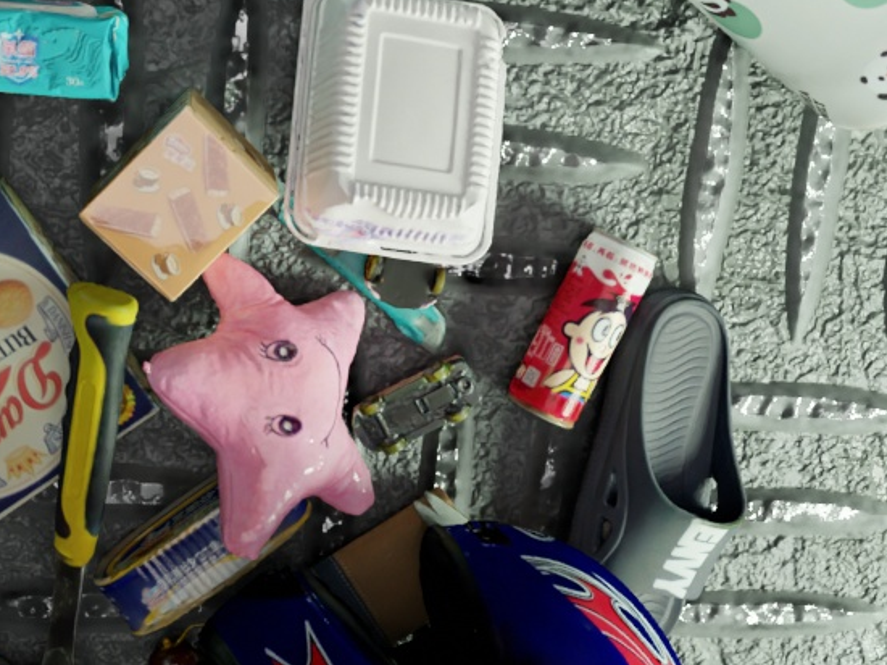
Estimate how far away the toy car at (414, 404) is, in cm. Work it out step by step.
Edges: (355, 436), (475, 376)
True size ≈ 9.3 cm
Size in pixels = √((475 - 355)² + (436 - 376)²) = 134 px
Focal length ≈ 1480 px
Depth = focal length × true size / size in pixels = 1480 × 9.3 / 134 = 102.7 cm
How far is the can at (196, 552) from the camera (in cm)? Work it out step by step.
Edges: (127, 624), (306, 500)
True size ≈ 14.6 cm
Size in pixels = √((306 - 127)² + (624 - 500)²) = 218 px
Depth = focal length × true size / size in pixels = 1480 × 14.6 / 218 = 99.1 cm
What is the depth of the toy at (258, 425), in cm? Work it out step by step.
Edges: (242, 260), (244, 559)
True size ≈ 18.8 cm
Size in pixels = √((244 - 242)² + (559 - 260)²) = 299 px
Depth = focal length × true size / size in pixels = 1480 × 18.8 / 299 = 93.1 cm
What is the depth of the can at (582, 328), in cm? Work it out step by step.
Edges: (626, 243), (537, 416)
True size ≈ 13.4 cm
Size in pixels = √((626 - 537)² + (416 - 243)²) = 195 px
Depth = focal length × true size / size in pixels = 1480 × 13.4 / 195 = 101.7 cm
